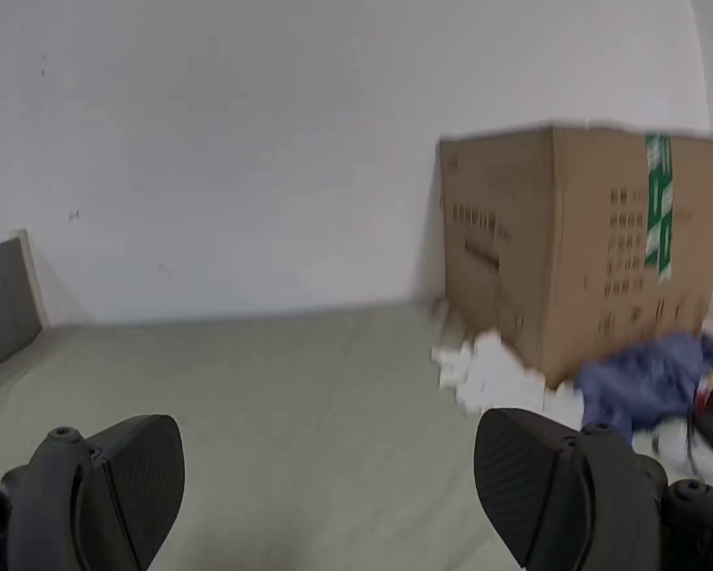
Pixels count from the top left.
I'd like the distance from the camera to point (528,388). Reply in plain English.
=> Roughly 24.1 in from the viewpoint.
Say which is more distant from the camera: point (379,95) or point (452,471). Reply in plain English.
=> Looks like point (379,95).
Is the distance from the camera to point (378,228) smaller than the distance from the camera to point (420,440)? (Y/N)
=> N.
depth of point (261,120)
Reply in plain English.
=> Point (261,120) sits about 39.7 in away.
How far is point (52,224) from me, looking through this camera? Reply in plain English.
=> Approximately 40.7 in.
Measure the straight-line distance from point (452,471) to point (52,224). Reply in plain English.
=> My estimate is 56.4 in.
